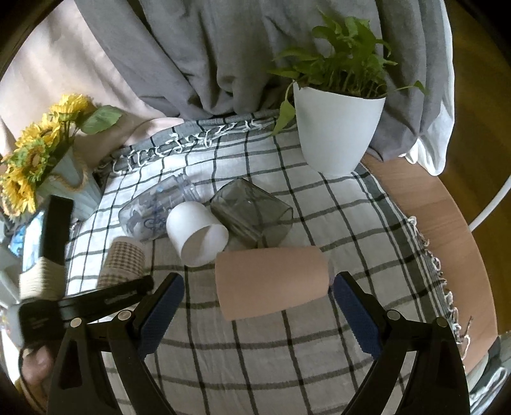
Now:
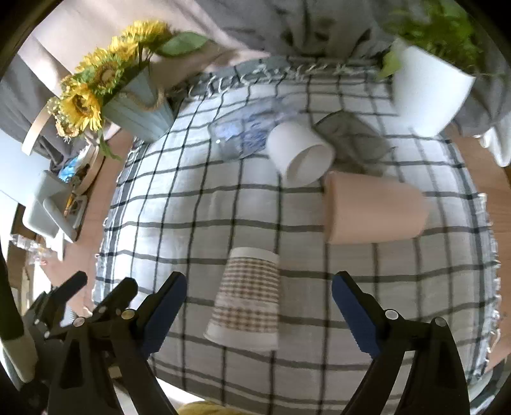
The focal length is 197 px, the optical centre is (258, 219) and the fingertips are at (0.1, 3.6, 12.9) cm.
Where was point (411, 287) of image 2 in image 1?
[333, 340]
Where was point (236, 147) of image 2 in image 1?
[145, 231]
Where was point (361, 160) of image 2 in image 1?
[259, 227]
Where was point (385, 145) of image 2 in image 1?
[284, 206]
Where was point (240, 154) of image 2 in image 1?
[151, 236]
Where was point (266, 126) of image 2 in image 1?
[173, 204]
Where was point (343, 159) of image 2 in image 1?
[241, 231]
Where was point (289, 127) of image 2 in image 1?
[183, 210]
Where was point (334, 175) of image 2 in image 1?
[218, 259]
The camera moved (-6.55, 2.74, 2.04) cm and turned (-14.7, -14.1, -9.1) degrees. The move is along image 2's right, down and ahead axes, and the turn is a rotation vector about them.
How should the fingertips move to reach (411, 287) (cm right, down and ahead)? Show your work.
Same point in image 1: (333, 340)
Lens distortion: too large to triangulate
Depth ~ 16.6 cm
Right of the camera ~ 17.7 cm
Down from the camera ~ 7.8 cm
Offset = (right, down, depth) - fingertips = (17.7, 7.8, 16.6) - (0.1, 3.6, 12.9) = (17.6, 4.2, 3.7) cm
Would closing now pinch that exact spot? no
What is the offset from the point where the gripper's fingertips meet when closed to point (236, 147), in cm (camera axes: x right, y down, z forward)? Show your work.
Same point in image 1: (145, 231)
Lens distortion: too large to triangulate
Depth ~ 24.7 cm
Right of the camera ~ -2.9 cm
Down from the camera ~ -9.4 cm
Offset = (right, down, depth) - fingertips = (-2.9, -9.4, 24.7) - (0.1, 3.6, 12.9) = (-3.0, -13.0, 11.8) cm
Would closing now pinch that exact spot? no
